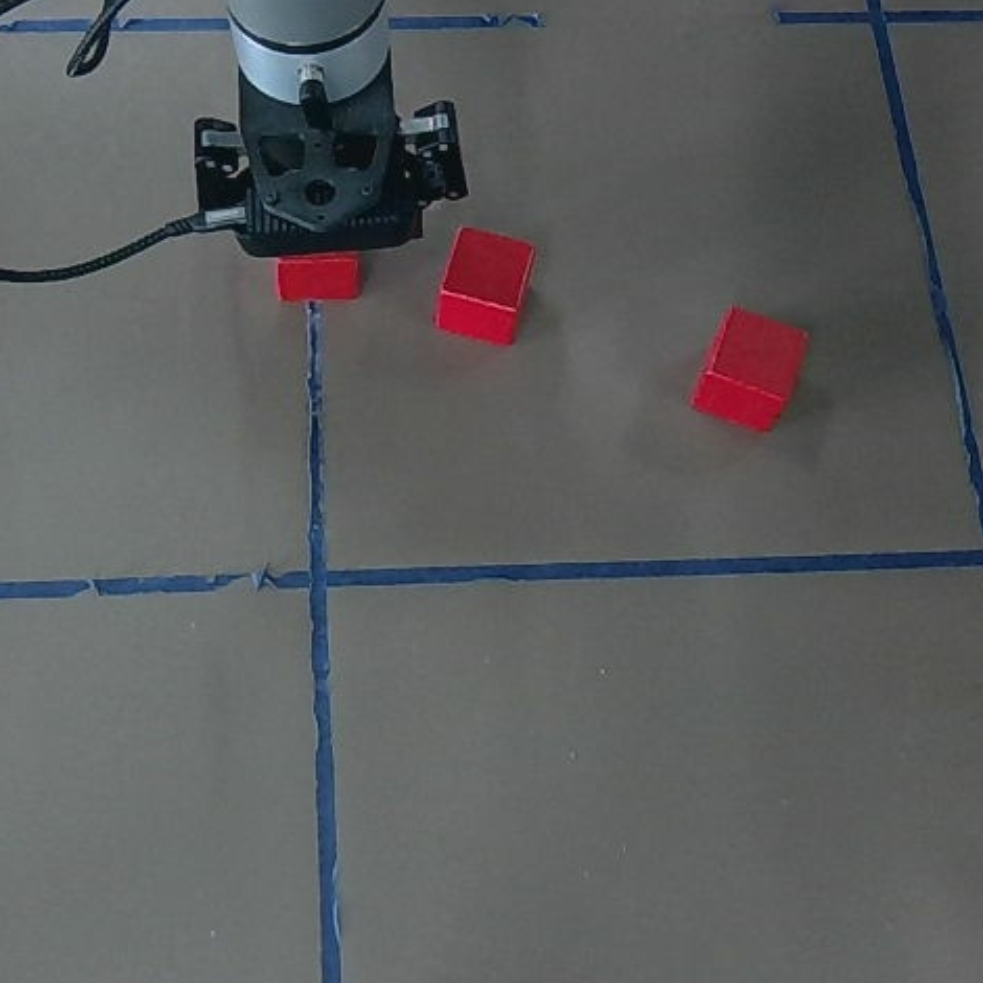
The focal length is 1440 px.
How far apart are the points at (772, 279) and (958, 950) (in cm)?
40.8
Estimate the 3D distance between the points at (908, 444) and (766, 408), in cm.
10.2
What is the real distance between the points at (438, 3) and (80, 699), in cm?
53.0
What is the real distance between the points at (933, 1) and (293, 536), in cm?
59.8
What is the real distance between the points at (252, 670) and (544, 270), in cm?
31.1
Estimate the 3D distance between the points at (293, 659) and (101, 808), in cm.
13.0
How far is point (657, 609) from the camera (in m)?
0.838
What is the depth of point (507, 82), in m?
0.983
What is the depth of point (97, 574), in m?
0.832
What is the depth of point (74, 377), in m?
0.880
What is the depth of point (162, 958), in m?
0.748
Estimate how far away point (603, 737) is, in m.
0.807
